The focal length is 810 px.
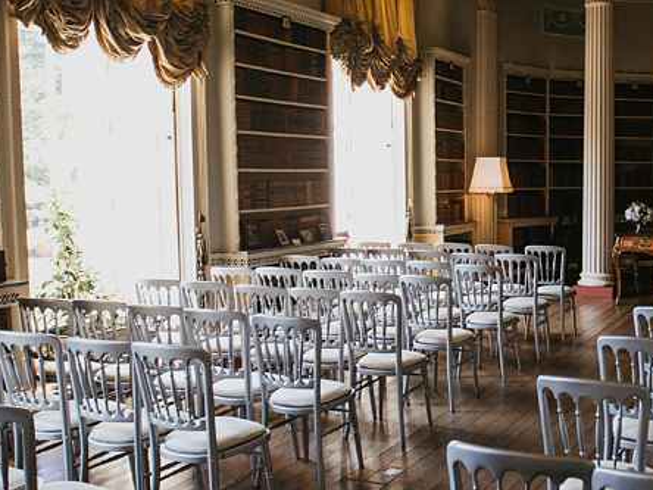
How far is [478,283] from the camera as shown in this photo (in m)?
6.91

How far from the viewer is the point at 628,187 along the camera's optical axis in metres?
13.3

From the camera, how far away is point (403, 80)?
999cm

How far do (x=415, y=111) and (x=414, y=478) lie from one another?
22.3ft

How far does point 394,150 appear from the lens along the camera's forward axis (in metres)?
10.4

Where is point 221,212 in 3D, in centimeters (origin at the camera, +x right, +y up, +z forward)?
(-85, 29, 758)

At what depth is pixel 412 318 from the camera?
619 centimetres

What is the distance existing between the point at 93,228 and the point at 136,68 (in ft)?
4.59

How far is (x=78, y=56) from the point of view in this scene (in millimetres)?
6603

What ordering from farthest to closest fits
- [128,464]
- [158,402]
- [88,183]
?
[88,183]
[128,464]
[158,402]

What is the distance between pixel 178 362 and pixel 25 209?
1574 mm

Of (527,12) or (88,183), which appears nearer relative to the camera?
(88,183)

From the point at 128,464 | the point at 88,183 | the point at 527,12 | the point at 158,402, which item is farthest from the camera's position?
the point at 527,12

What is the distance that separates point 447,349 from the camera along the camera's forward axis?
5.58 m

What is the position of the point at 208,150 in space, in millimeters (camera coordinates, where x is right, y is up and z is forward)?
(-943, 822, 7451)

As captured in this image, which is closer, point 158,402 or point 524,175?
point 158,402

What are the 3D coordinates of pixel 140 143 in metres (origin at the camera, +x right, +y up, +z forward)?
(-1.43, 0.84, 7.20)

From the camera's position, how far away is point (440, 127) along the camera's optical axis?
35.3ft

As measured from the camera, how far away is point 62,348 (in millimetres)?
3734

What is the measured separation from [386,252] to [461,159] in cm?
351

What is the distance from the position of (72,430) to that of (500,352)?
3.47m

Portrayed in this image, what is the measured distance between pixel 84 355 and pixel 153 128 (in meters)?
3.87

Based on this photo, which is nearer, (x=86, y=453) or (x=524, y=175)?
(x=86, y=453)
